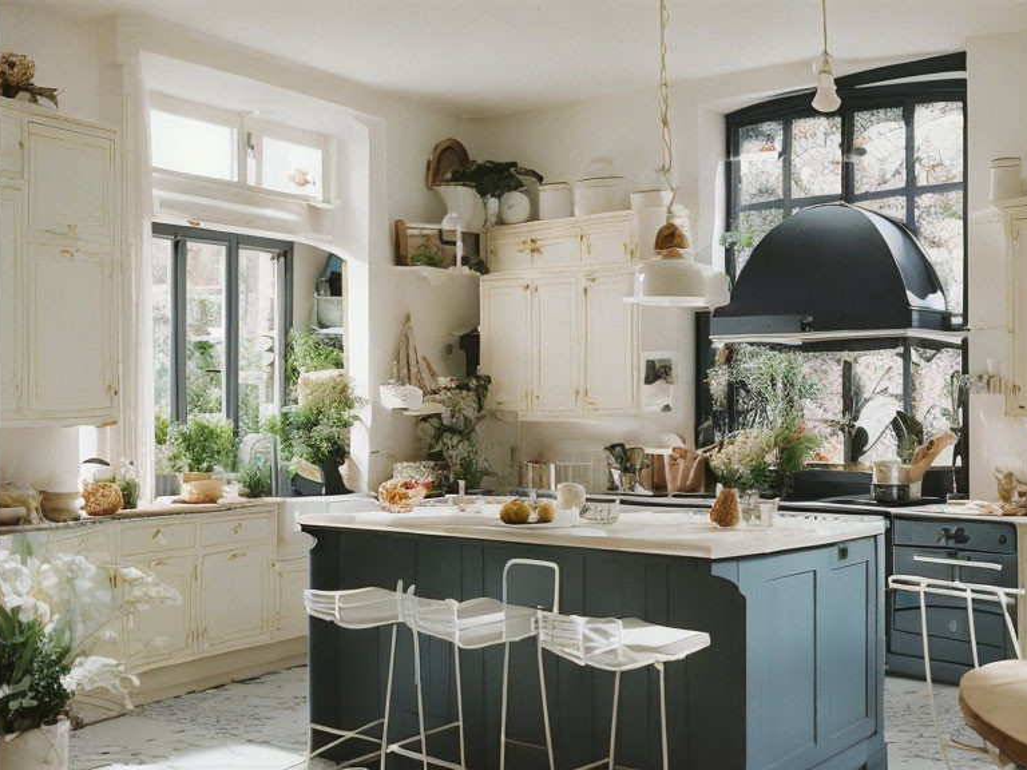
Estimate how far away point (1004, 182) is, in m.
5.84
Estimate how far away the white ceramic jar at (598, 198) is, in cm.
711.3
